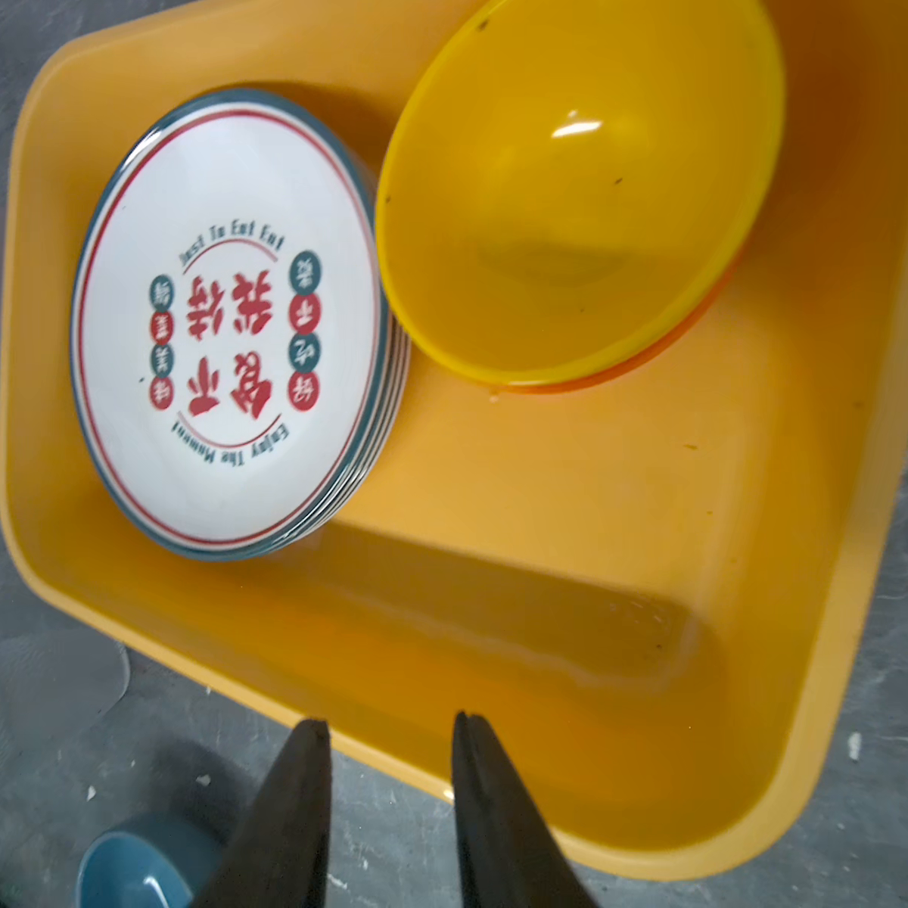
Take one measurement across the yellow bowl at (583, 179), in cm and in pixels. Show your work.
Physical span: about 10.8 cm
Edges: (378, 193), (766, 193)
Span in the image = 766 - 378 = 388 px
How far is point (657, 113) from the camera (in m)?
0.153
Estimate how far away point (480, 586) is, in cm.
22.7
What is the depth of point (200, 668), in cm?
21.0
